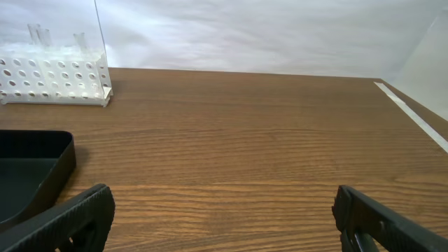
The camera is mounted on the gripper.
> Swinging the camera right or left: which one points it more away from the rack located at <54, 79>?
Right.
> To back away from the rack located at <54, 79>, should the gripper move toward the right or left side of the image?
Right.
